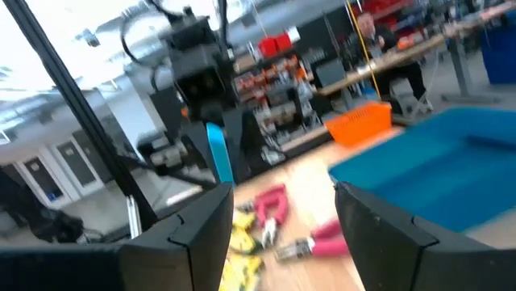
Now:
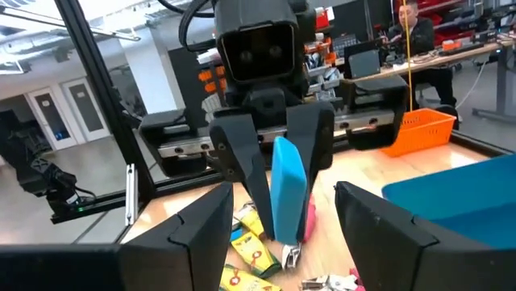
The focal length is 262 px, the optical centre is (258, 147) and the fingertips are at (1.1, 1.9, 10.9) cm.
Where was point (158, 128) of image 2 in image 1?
[148, 143]
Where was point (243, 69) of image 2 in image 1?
[193, 97]
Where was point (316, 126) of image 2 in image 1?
[241, 120]
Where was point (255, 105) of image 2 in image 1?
[206, 117]
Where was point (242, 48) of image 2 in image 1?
[190, 85]
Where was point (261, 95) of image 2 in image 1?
[208, 110]
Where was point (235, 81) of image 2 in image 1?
[191, 105]
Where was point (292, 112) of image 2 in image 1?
[226, 115]
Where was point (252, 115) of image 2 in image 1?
[203, 122]
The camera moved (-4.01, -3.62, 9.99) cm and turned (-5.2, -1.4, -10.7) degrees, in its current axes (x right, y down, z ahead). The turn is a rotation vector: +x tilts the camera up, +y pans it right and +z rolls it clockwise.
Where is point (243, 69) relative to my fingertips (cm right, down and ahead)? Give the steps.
In image 1: (193, 97)
Lens distortion: small
Corrected for the turn = (193, 97) rotated by (5.2, 1.4, 10.7) degrees = (211, 61)
Disparity in x = 211 − 243 = -32 px
Pixels from centre = 211 − 258 = -47 px
Depth = (focal length × move right − pixels from centre × move ahead) / disparity = (262 × (-4.01) − (-47) × 9.99) / (-32) = (-1050.62 − (-469.53)) / (-32) = -581.09 / (-32) = 18.2 cm
Right of the camera = (x − centre x) × depth / focal length = (243 − 258) × 18.2 / 262 = -1.0 cm
Down from the camera = (y − centre y) × depth / focal length = (69 − 147) × 18.2 / 262 = -5.4 cm
From the fingertips = (right, down, depth) − fingertips = (-1.0, -5.4, 18.2) − (1.1, 1.9, 10.9) = (-2.1, -7.3, 7.3) cm
Between the fingers? no
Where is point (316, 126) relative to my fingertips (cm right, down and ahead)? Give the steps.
In image 1: (241, 120)
Lens distortion: small
Corrected for the turn = (241, 120) rotated by (5.2, 1.4, 10.7) degrees = (255, 94)
Disparity in x = 255 − 316 = -61 px
Pixels from centre = 255 − 258 = -3 px
Depth = (focal length × move right − pixels from centre × move ahead) / disparity = (262 × (-4.01) − (-3) × 9.99) / (-61) = (-1050.62 − (-29.97)) / (-61) = -1020.65 / (-61) = 16.7 cm
Right of the camera = (x − centre x) × depth / focal length = (316 − 258) × 16.7 / 262 = 3.7 cm
Down from the camera = (y − centre y) × depth / focal length = (126 − 147) × 16.7 / 262 = -1.3 cm
From the fingertips = (right, down, depth) − fingertips = (3.7, -1.3, 16.7) − (1.1, 1.9, 10.9) = (2.6, -3.2, 5.8) cm
Between the fingers? no
